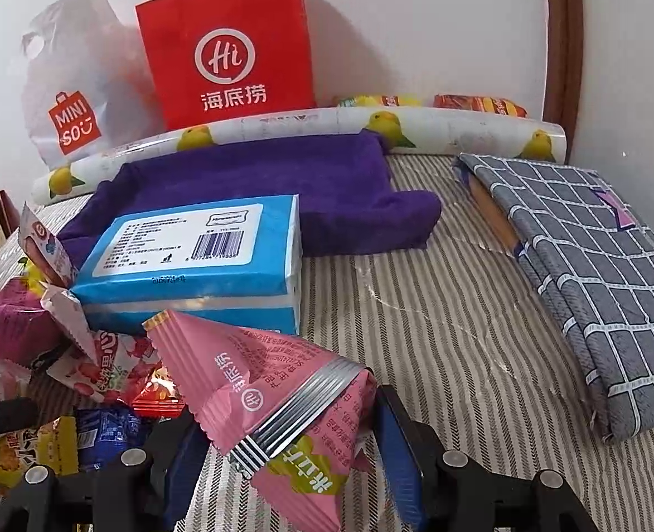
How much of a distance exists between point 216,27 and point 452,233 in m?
0.394

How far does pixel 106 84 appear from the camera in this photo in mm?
375

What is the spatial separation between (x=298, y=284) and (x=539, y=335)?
0.581 feet

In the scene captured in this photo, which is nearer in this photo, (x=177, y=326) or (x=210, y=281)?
(x=177, y=326)

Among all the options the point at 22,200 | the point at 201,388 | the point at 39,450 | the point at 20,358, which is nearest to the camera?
the point at 201,388

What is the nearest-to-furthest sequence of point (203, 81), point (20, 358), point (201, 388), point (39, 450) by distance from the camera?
point (201, 388), point (39, 450), point (20, 358), point (203, 81)

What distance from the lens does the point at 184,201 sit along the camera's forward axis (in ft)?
1.235

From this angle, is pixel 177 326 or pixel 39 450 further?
pixel 39 450

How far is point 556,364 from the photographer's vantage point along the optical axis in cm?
18.9

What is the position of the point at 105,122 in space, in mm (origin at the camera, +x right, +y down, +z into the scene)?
(-324, -228, 406)

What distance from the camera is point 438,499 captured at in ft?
0.201

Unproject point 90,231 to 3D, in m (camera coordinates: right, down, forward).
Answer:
(-0.256, -0.044, 0.309)

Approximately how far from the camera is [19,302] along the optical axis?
0.171 m

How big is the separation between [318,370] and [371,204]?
207mm

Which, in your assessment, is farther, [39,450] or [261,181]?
[261,181]

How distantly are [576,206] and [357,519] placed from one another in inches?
14.30

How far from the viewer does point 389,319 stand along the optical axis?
229mm

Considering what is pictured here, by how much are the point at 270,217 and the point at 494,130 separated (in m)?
0.379

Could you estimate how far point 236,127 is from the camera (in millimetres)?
417

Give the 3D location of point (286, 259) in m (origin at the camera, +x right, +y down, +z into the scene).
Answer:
(-0.023, -0.003, 0.191)

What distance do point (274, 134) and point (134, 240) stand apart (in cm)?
26.7

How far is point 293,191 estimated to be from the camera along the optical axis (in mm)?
371

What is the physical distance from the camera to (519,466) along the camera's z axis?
0.464 ft
